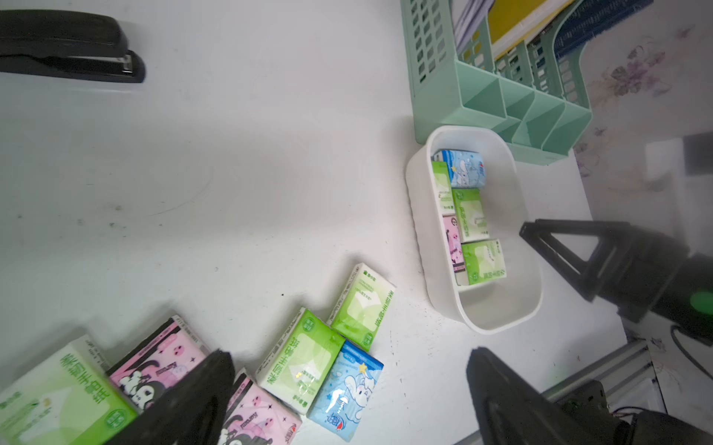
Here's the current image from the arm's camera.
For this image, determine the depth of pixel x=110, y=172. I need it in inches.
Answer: 9.1in.
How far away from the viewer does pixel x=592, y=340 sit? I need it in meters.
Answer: 0.469m.
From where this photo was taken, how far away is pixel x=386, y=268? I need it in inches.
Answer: 12.8in.
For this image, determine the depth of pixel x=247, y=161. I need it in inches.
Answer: 11.1in.
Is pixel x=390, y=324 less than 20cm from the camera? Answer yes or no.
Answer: No.
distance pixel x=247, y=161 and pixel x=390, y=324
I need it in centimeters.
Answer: 24.9cm.
